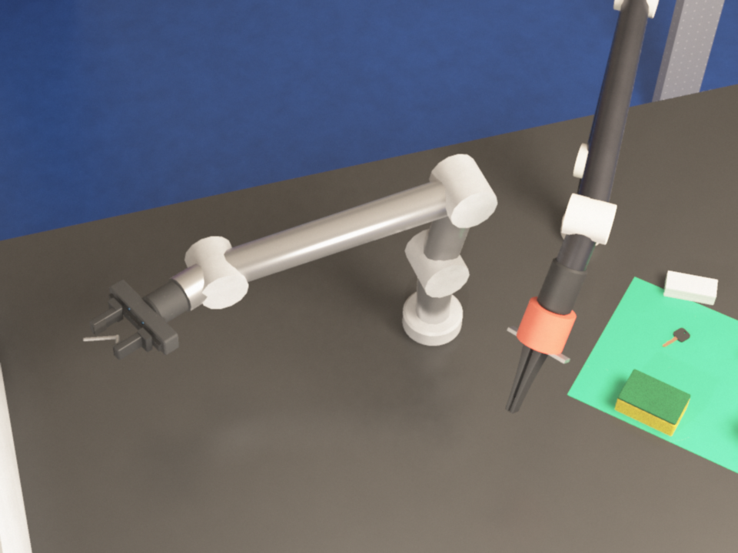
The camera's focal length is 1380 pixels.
Q: Pixel column 536, row 325 closer than the key seen at column 678, row 336?
A: yes
Q: Estimate the real-world distance between the key seen at column 678, row 336 and the sponge seen at column 653, row 402. Answer in cm. Leave out the unit.
A: 17
Q: the block seen at column 690, row 287 or pixel column 214, row 154 nearer to camera
A: block seen at column 690, row 287
Q: Is the sponge seen at column 653, row 402 less than 500 centimetres out from the lens?
A: yes
Q: Based on this photo, what's the distance between the block seen at column 690, row 287 and pixel column 214, row 154 (cm)? Leave out the unit.
A: 162
Q: Is pixel column 643, row 60 at less than 800 centimetres from the camera?
A: yes
Q: What's the camera depth reading for pixel column 437, row 320 (cm)? Leave out the unit.
A: 226
